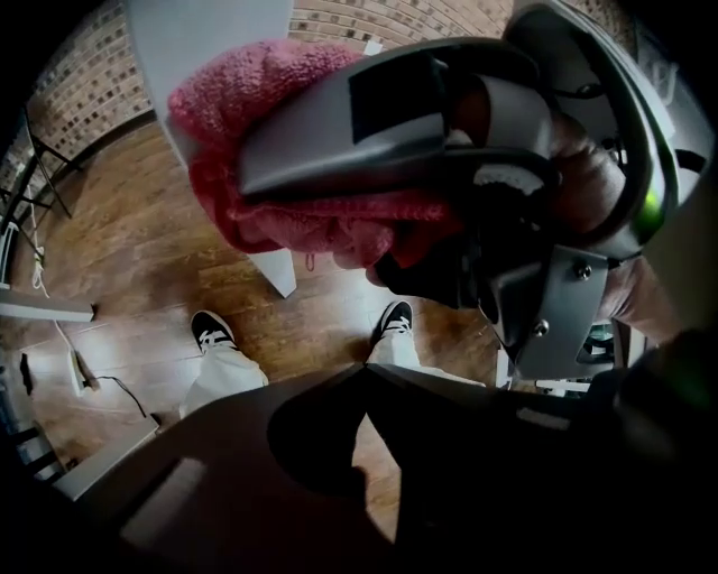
Could you estimate how far the surface at 447,343 is from the camera? Round it.
about 70cm
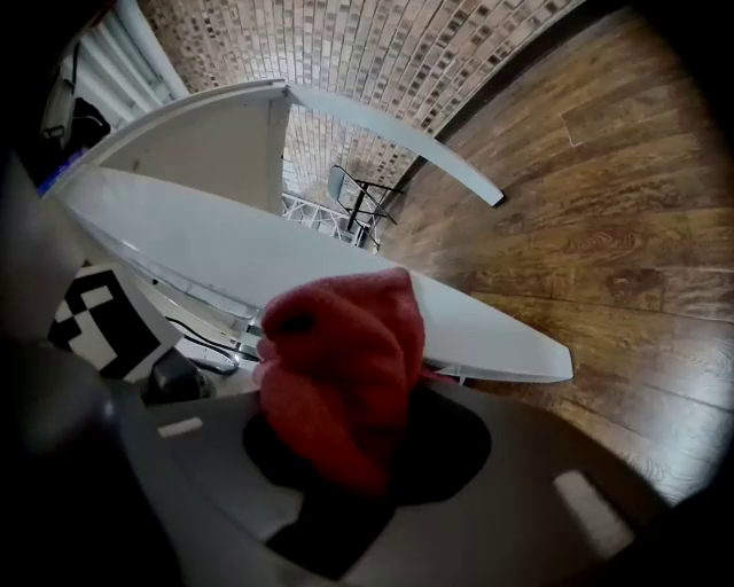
Could you estimate how far the red cloth at 340,367 is from the camera? Round it.
about 6cm
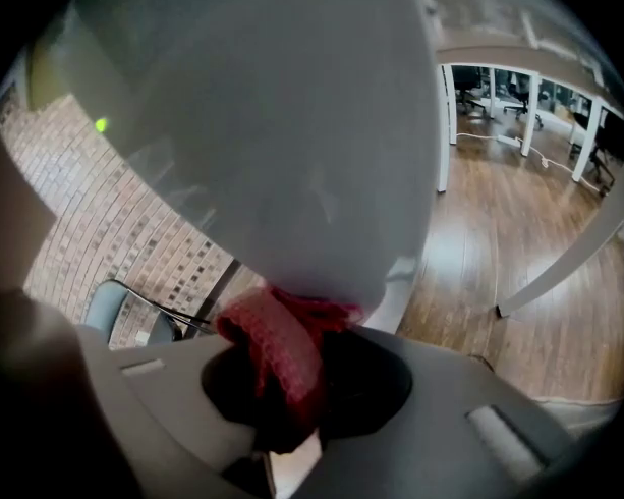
Could you estimate how far the surface at 217,308 is from the camera? Round it.
about 102cm
